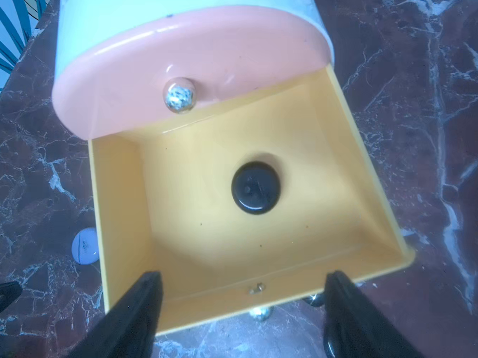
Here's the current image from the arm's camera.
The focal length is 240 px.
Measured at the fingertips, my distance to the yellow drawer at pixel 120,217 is 0.166 meters.
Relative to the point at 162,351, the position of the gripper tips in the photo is higher.
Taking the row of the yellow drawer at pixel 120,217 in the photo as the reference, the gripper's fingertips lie below it.
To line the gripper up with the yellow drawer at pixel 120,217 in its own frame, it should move 0.112 meters to the left and 0.064 meters down.
